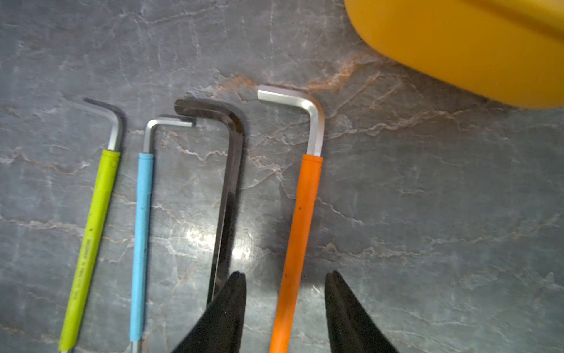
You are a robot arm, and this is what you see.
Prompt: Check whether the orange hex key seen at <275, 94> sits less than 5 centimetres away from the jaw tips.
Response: No.

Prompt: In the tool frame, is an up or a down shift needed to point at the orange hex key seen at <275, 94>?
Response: Up.

